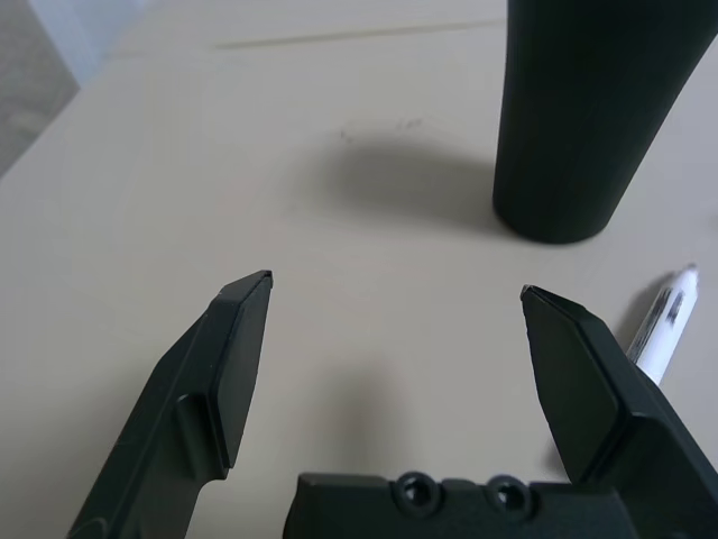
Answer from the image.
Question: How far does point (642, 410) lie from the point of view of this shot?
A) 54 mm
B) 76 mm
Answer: B)

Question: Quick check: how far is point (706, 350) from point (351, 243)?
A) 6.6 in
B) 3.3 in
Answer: A)

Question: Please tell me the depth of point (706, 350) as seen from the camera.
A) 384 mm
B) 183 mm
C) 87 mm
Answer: B)

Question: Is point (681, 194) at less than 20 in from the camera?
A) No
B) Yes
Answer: B)

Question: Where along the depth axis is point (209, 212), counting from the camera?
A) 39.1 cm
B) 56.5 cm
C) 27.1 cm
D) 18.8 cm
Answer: C)

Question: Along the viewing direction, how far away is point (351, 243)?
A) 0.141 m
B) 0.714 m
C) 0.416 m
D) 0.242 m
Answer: D)

